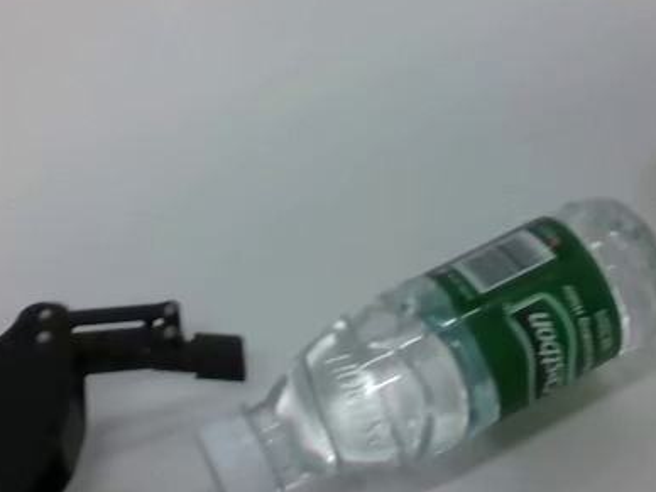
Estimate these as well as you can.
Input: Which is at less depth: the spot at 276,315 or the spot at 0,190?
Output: The spot at 276,315
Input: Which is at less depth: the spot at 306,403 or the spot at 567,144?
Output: The spot at 306,403
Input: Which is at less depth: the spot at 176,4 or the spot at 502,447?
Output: The spot at 502,447
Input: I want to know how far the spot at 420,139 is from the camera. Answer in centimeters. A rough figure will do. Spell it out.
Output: Fifty-two centimetres
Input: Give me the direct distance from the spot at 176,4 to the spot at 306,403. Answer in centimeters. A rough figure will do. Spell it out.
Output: Thirty-nine centimetres
